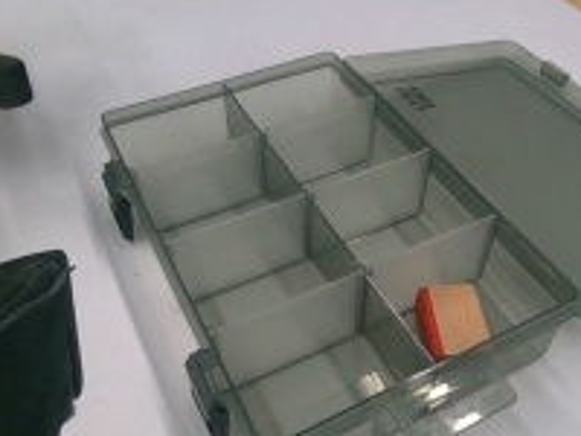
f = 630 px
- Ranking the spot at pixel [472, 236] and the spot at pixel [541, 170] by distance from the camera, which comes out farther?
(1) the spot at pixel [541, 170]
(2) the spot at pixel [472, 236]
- 1
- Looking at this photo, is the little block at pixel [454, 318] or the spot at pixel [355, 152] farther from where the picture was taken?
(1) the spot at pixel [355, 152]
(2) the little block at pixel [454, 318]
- 1
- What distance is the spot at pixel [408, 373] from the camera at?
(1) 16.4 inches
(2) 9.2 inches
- 2
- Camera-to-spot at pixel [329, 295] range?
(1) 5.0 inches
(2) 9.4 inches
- 2
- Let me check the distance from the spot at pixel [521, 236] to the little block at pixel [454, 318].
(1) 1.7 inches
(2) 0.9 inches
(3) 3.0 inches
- 1
